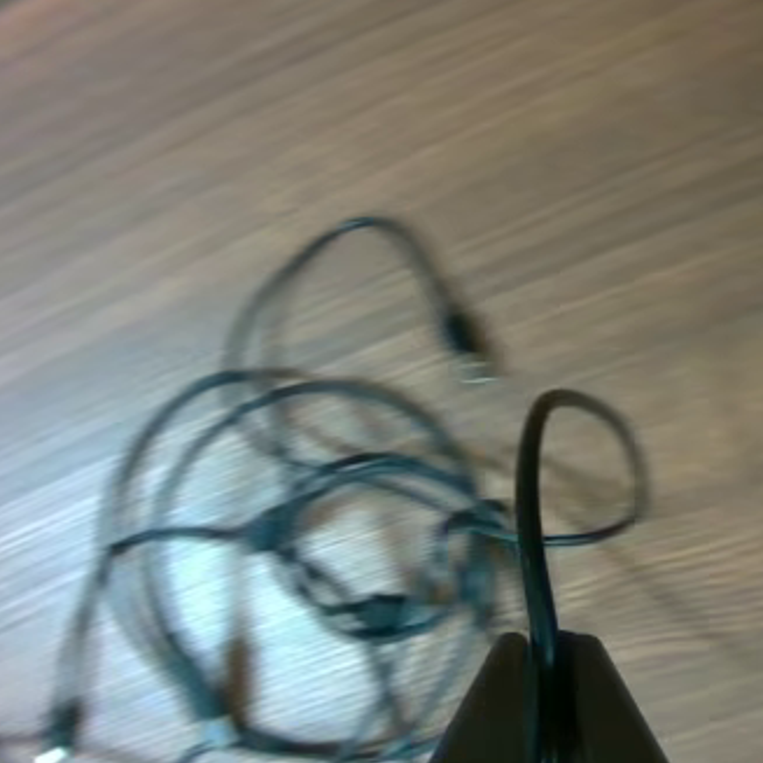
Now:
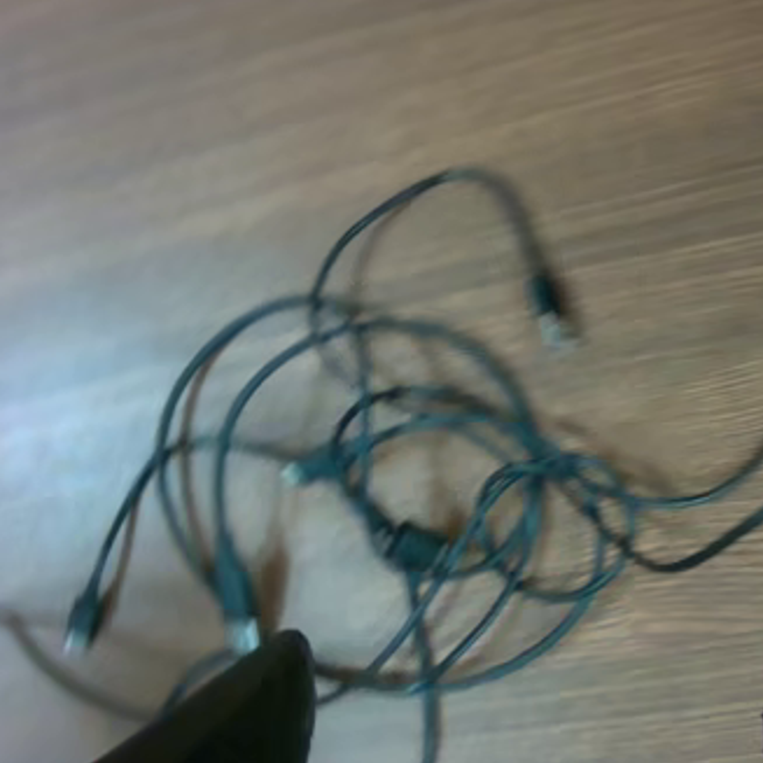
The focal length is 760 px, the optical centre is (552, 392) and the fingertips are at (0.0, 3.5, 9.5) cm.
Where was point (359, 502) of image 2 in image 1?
[303, 572]
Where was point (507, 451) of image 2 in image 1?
[444, 498]
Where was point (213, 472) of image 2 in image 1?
[159, 563]
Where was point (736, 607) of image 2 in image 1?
[700, 624]
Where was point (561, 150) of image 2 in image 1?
[453, 181]
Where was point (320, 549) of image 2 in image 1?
[277, 626]
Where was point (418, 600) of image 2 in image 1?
[384, 664]
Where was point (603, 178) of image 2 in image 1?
[499, 203]
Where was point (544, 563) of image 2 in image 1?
[503, 604]
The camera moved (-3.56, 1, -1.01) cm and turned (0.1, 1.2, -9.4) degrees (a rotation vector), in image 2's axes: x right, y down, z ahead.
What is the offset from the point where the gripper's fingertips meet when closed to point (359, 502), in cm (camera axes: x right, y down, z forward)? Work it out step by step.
In image 1: (303, 572)
Lens distortion: small
With the camera's turn undone = (303, 572) rotated by (-0.1, -1.2, 9.4) degrees = (259, 530)
Shift in x = 259 - 359 = -100 px
Pixels from centre = 259 - 552 = -293 px
Depth = (focal length × move right - pixels from centre × move ahead) / shift = (760 × (-3.56) - (-293) × (-1.01)) / (-100) = (-2705.6 - 295.93) / (-100) = -3001.53 / (-100) = 30.0 cm
Right of the camera = (x - centre x) × depth / focal length = (359 - 552) × 30.0 / 760 = -7.6 cm
Down from the camera = (y - centre y) × depth / focal length = (502 - 392) × 30.0 / 760 = 4.3 cm
Offset = (right, down, depth) - fingertips = (-7.6, 4.3, 30.0) - (0.0, 3.5, 9.5) = (-7.6, 0.8, 20.5) cm
Between the fingers? no
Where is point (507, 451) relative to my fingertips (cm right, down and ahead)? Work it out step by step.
In image 1: (444, 498)
Lens distortion: small
With the camera's turn undone = (444, 498) rotated by (-0.1, -1.2, 9.4) degrees = (412, 479)
Shift in x = 412 - 507 = -95 px
Pixels from centre = 412 - 552 = -140 px
Depth = (focal length × move right - pixels from centre × move ahead) / shift = (760 × (-3.56) - (-140) × (-1.01)) / (-95) = (-2705.6 - 141.4) / (-95) = -2847 / (-95) = 30.0 cm
Right of the camera = (x - centre x) × depth / focal length = (507 - 552) × 30.0 / 760 = -1.8 cm
Down from the camera = (y - centre y) × depth / focal length = (451 - 392) × 30.0 / 760 = 2.3 cm
Offset = (right, down, depth) - fingertips = (-1.8, 2.3, 30.0) - (0.0, 3.5, 9.5) = (-1.8, -1.2, 20.5) cm
Between the fingers? no
